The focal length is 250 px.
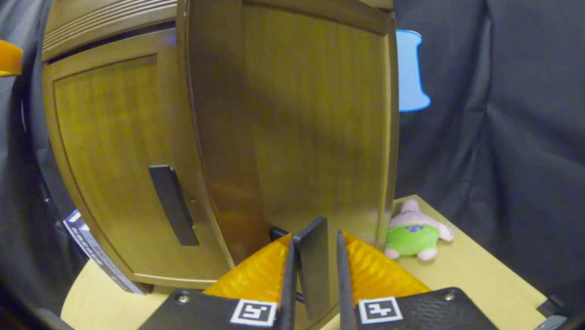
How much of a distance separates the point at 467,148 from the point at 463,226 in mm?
479

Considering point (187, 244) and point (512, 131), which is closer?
point (187, 244)

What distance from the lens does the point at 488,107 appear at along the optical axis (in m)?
0.712

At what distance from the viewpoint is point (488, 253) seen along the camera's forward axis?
0.456 m

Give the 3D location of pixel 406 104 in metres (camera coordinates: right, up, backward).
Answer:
(0.365, 0.213, -0.695)

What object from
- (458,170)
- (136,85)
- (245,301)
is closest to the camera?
(245,301)

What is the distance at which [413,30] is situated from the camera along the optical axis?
0.604 metres

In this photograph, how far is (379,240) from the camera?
0.418 meters

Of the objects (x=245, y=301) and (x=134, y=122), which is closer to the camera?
(x=245, y=301)

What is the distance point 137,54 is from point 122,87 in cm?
5.2

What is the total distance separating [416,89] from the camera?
2.216 feet

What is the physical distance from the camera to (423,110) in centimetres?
71.4

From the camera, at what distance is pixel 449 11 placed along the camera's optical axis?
0.567 meters

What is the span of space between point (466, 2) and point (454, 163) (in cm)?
75.6

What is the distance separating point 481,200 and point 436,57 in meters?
0.741

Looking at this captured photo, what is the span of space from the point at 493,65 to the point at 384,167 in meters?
0.830

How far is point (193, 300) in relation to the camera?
0.242 ft

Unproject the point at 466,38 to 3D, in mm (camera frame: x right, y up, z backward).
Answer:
(637, 510, -601)

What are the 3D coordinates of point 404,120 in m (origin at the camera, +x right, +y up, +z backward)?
(0.369, 0.159, -0.725)

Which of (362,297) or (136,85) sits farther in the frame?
(136,85)

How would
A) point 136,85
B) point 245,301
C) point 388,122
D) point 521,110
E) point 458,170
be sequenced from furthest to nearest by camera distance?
point 458,170 → point 521,110 → point 388,122 → point 136,85 → point 245,301

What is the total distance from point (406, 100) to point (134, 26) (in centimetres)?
74.8

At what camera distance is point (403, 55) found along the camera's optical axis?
62.6 cm
